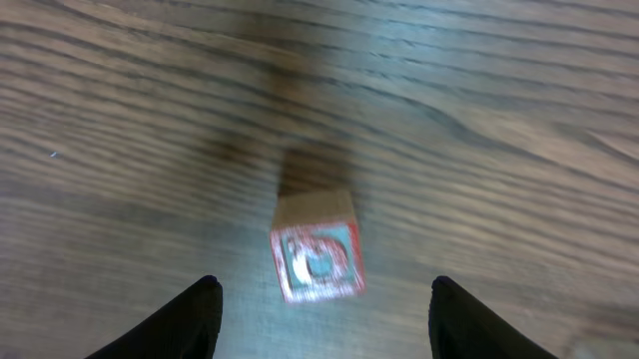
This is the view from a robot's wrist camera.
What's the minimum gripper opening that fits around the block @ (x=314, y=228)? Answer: 0.028 meters
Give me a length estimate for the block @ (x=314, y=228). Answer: 0.040 meters
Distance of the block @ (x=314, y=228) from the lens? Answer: 0.105 meters
